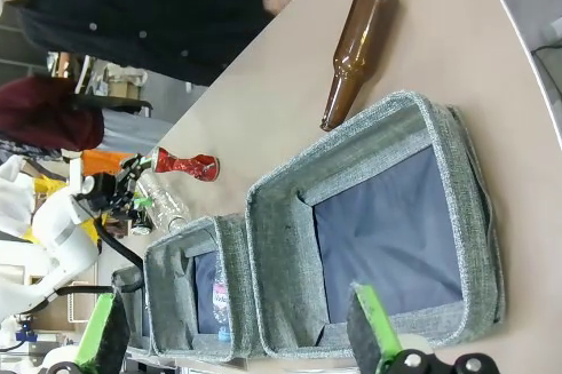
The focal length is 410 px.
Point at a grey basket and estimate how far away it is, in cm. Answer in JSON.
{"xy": [171, 285], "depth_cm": 84.6}
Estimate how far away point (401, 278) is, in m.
0.415
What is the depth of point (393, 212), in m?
0.436
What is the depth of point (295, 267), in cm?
55.2
